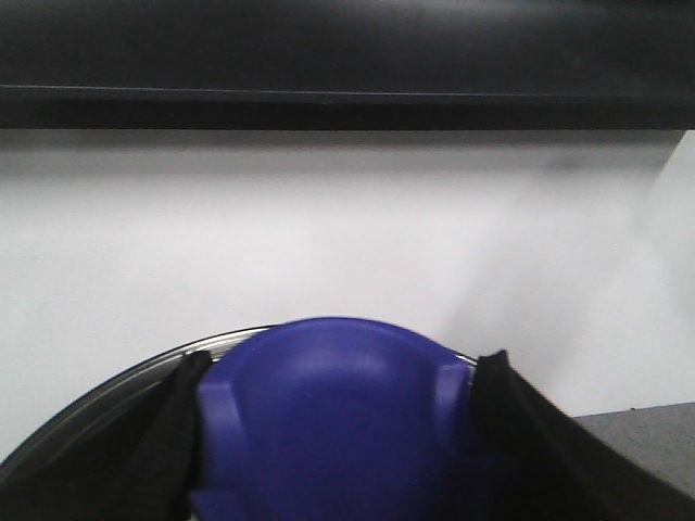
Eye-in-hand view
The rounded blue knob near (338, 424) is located 0.9 centimetres from the end effector's fingertips.
